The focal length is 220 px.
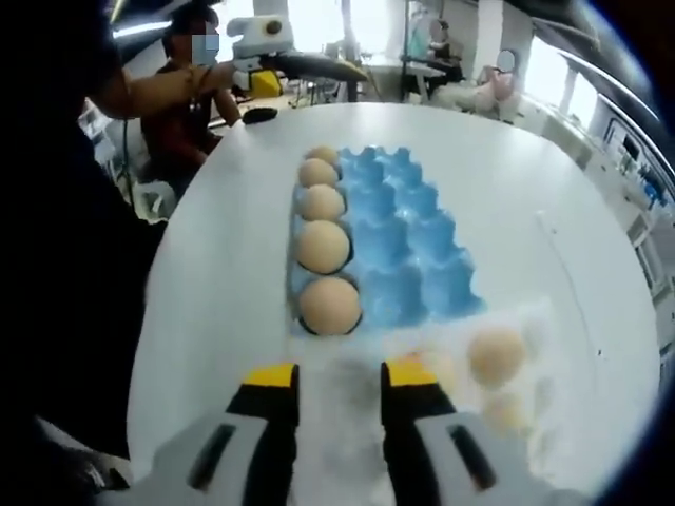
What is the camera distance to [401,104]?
0.491 m

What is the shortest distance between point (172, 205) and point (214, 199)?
1.684 ft

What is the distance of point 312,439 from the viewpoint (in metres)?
0.103

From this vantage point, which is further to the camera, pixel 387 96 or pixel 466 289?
pixel 387 96

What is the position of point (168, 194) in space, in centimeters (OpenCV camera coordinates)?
(-58.2, -21.8, 55.7)

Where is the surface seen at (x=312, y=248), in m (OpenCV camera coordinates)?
(-0.020, -0.008, 0.155)

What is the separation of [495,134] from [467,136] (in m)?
0.142

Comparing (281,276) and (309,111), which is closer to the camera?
(281,276)

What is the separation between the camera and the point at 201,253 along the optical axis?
21.9 centimetres

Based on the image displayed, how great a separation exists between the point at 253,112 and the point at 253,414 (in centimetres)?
60.8

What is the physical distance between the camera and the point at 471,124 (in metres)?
0.431

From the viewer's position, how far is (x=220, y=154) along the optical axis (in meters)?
0.369

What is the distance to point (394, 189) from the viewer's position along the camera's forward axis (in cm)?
20.7

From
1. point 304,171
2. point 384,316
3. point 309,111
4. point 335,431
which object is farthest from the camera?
point 309,111

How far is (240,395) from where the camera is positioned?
0.070m

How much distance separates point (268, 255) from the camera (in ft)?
0.690

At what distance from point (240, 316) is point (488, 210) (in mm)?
312

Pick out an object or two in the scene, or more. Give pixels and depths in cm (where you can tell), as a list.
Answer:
- loose egg (496, 355): 10.5 cm
- white tray (533, 316)
- blue egg tray (406, 253): 17.1 cm
